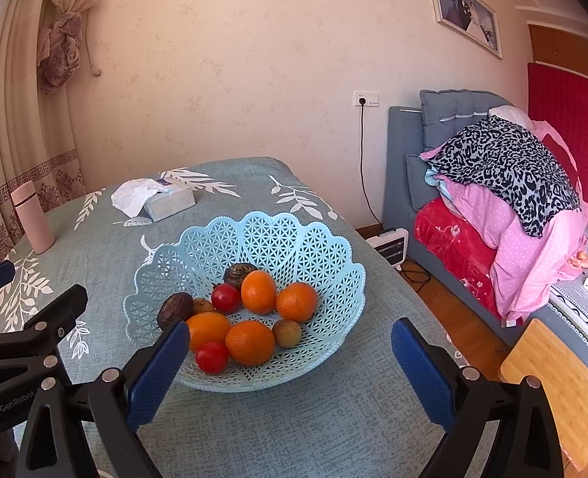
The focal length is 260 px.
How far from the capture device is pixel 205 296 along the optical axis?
0.863ft

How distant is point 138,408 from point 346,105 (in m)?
1.48

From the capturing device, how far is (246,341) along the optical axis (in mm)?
178

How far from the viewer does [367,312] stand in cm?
22.8

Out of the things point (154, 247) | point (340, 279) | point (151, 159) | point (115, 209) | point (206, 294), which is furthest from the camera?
point (151, 159)

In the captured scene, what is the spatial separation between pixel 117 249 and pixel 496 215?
1295mm

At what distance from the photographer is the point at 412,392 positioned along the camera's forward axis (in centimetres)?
15.0

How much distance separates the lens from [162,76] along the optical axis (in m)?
0.87

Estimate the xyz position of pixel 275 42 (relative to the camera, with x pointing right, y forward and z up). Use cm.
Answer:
(-8.2, 97.0, 95.8)

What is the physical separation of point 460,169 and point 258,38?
3.959ft

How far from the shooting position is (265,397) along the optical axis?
16.7 centimetres

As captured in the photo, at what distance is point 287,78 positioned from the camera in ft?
3.56

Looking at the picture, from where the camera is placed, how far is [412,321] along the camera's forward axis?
211 millimetres

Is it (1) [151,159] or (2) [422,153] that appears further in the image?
(2) [422,153]

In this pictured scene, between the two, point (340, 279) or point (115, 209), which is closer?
point (340, 279)

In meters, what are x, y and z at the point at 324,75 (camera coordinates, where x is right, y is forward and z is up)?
(0.163, 1.133, 0.858)

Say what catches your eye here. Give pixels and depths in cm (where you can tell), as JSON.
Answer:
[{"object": "wooden stool", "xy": [556, 377]}, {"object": "light blue lattice fruit basket", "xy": [275, 236], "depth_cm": 30.0}]

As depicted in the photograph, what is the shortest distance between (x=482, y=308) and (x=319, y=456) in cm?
127.0
